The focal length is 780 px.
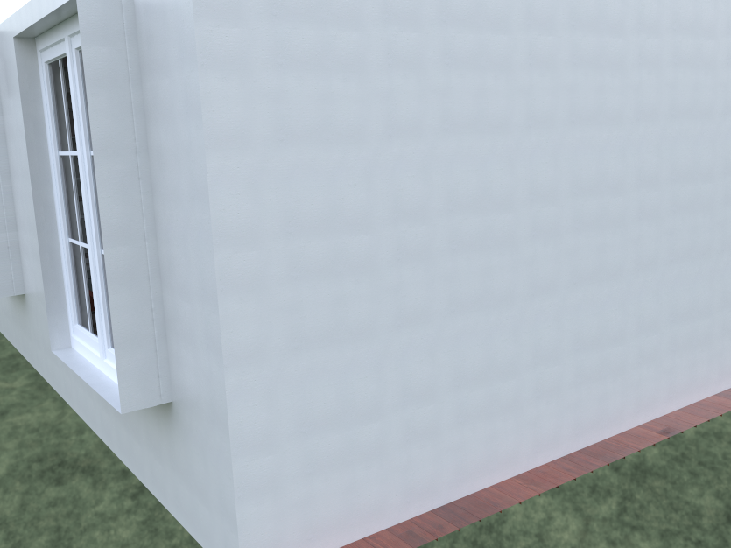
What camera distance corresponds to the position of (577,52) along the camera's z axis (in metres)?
4.33

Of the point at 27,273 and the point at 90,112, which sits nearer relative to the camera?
the point at 90,112

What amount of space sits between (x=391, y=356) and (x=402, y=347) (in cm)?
7

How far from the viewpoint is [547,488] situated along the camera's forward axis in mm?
4293

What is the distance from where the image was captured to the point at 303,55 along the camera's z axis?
11.0 ft

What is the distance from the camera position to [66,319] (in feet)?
16.7

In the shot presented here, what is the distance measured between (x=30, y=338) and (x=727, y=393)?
587 centimetres

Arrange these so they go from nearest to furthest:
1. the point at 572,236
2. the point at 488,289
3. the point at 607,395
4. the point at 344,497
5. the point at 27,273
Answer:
the point at 344,497 < the point at 488,289 < the point at 572,236 < the point at 607,395 < the point at 27,273

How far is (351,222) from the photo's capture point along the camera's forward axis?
3.62 meters

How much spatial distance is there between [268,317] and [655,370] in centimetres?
290

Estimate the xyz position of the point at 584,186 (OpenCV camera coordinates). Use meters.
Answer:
(1.27, -0.51, 4.50)

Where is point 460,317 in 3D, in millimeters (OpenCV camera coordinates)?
(496, 227, 4077)

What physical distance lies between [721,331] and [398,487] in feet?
9.43

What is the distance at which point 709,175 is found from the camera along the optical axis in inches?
204

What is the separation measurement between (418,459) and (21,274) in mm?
4580

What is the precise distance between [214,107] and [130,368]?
1.43 m

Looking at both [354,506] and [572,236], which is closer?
[354,506]

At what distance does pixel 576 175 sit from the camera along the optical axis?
175 inches

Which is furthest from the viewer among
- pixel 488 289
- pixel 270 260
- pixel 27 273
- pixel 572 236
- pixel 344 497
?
pixel 27 273

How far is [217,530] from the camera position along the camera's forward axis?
3.70m

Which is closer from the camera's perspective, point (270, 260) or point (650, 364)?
point (270, 260)

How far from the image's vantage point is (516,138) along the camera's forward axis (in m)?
4.15

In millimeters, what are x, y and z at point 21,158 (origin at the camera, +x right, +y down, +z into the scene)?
(-2813, -949, 6309)
